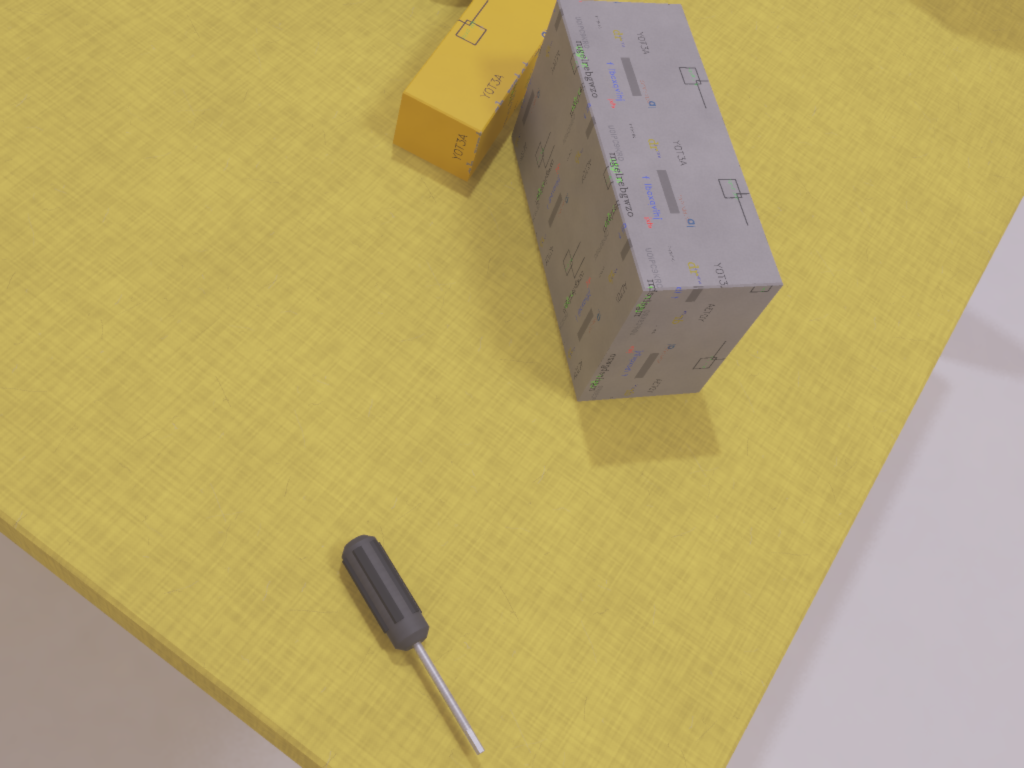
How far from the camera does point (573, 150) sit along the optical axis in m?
0.50

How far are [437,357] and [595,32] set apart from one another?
0.549 feet

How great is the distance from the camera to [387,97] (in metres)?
0.58

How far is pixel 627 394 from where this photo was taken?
52.1cm

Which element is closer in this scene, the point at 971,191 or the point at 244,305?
the point at 244,305

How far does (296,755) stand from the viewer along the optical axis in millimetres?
426

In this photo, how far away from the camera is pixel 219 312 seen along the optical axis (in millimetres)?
497

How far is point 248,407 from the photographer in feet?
1.57

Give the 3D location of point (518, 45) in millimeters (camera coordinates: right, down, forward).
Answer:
(3, -177, 569)

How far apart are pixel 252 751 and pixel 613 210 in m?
0.74

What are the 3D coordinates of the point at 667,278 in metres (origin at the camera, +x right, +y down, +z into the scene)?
(0.063, -0.043, 0.441)

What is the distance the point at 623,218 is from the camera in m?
0.45

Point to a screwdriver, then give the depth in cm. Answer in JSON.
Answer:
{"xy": [397, 612], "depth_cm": 43.0}

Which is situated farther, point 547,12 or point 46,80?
point 547,12

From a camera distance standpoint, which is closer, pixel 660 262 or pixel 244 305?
pixel 660 262

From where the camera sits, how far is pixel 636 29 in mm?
509

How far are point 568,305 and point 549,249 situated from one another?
0.122 ft

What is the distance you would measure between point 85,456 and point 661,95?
295 millimetres
